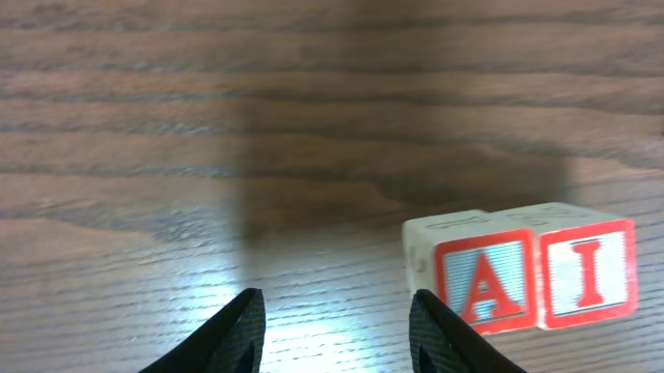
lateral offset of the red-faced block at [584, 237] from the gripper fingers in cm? 7.2 cm to the right
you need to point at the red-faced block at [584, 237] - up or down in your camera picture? Up
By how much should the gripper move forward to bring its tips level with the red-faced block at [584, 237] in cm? 0.9 cm
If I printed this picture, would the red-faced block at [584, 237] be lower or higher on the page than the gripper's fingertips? Higher
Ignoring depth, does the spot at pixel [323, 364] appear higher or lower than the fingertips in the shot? Lower
